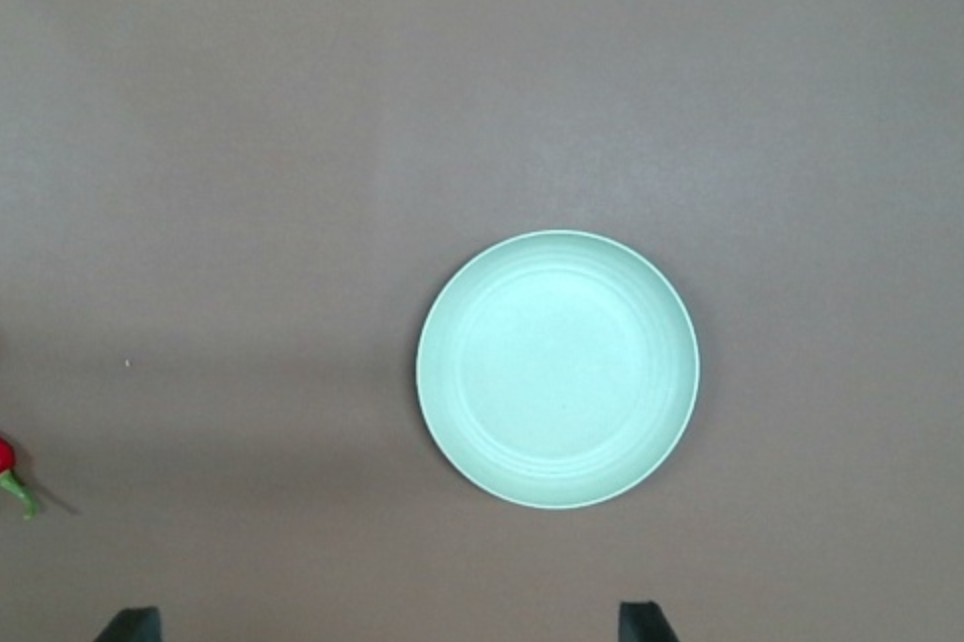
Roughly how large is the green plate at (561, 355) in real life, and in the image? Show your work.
True span ~ 22.5 cm
Opposite edges: (417, 369), (699, 369)
Span in pixels = 699 - 417 = 282 px
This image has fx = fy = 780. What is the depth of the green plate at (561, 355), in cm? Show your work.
Distance = focal length * true span / span in pixels = 780 * 22.5 / 282 = 62.2 cm
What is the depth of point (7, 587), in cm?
67.8
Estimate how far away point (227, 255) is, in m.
0.64
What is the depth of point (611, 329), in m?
0.63
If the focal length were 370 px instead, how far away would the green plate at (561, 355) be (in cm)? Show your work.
Distance = focal length * true span / span in pixels = 370 * 22.5 / 282 = 29.5 cm
